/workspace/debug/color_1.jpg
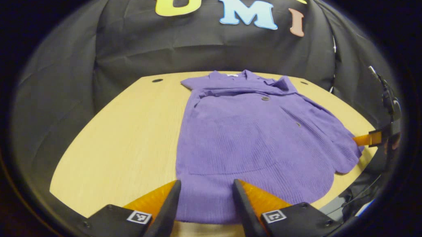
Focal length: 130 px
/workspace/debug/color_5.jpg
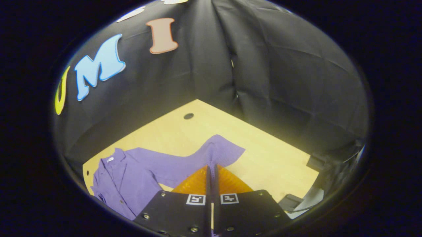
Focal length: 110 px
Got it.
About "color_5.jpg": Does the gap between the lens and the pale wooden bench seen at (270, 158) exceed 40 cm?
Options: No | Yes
No
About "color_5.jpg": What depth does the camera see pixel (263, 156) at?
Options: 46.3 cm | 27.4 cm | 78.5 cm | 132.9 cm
27.4 cm
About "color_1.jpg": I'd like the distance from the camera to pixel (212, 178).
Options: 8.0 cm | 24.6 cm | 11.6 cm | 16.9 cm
16.9 cm
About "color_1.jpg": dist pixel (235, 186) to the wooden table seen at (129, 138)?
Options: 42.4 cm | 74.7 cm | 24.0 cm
24.0 cm
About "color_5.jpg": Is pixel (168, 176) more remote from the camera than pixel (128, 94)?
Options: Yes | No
No
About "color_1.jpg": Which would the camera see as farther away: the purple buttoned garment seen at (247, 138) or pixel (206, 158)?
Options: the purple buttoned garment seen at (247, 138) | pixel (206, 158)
the purple buttoned garment seen at (247, 138)
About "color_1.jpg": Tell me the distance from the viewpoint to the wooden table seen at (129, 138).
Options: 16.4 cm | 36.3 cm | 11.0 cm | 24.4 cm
24.4 cm
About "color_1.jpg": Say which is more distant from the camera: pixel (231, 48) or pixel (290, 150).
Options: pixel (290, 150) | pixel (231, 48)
pixel (231, 48)
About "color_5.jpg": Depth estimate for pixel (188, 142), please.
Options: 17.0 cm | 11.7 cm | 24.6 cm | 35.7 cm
35.7 cm
